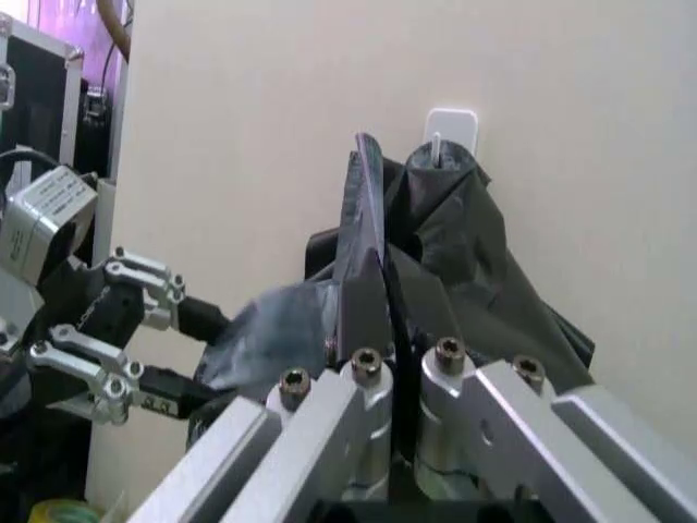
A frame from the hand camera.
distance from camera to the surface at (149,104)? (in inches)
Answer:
23.6
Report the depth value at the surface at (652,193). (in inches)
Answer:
10.3
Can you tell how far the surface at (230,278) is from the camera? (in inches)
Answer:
19.2
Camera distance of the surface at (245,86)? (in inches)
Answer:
19.1
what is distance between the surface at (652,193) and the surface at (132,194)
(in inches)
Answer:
27.6
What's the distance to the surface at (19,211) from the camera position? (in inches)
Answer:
7.7
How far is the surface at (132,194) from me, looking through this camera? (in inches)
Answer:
24.4
